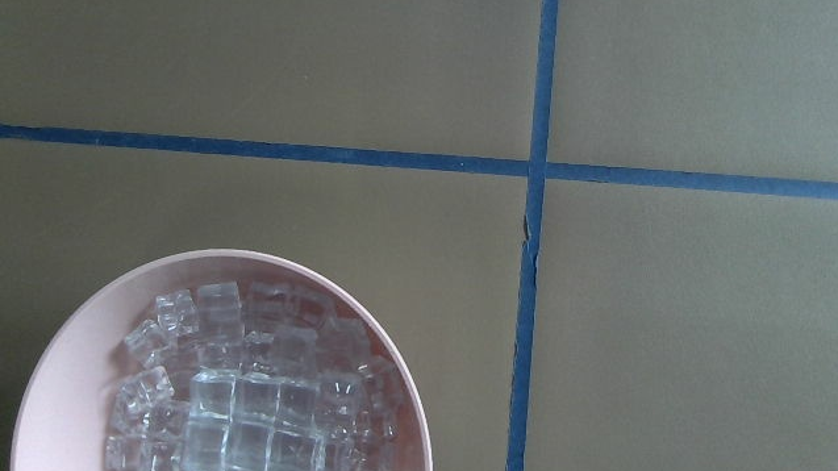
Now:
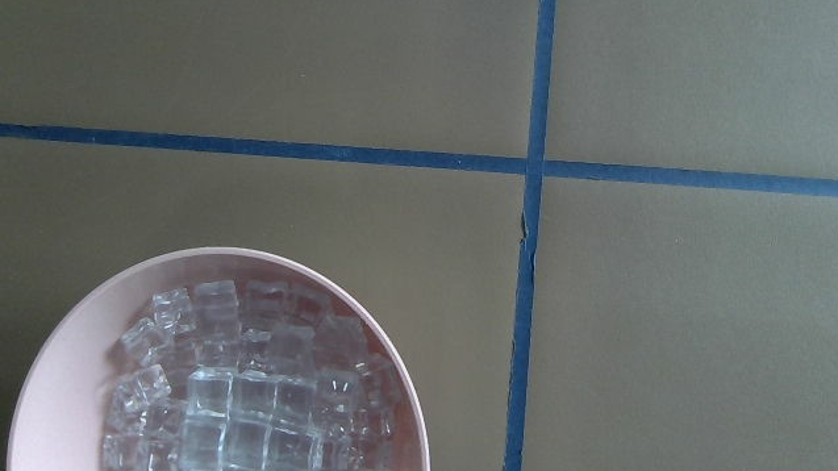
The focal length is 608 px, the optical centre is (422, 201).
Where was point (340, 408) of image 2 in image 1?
[342, 410]
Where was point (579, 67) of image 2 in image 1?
[581, 70]
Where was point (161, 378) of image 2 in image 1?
[164, 379]
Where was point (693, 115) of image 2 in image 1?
[696, 117]
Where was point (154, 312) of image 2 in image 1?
[157, 314]
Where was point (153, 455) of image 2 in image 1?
[156, 457]
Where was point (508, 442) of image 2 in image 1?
[510, 444]
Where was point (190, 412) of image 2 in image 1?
[192, 414]
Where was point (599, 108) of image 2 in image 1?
[601, 110]
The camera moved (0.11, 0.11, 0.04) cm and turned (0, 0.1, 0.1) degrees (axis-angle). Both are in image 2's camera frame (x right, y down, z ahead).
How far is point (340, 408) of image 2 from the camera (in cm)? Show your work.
Match in image 1: (342, 410)
Lens distortion: small
With the camera's turn undone = (342, 410) rotated by (0, -0.1, -0.1) degrees = (341, 410)
Parallax in y = 410 - 408 = 2 px, too small to triangulate
Depth by eye: about 32.0 cm
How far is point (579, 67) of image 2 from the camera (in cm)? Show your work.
Match in image 1: (581, 70)
Lens distortion: small
With the camera's turn undone = (581, 70) rotated by (0, -0.1, -0.1) degrees = (580, 70)
Parallax in y = 70 - 67 = 3 px, too small to triangulate
Depth by eye: about 38.1 cm
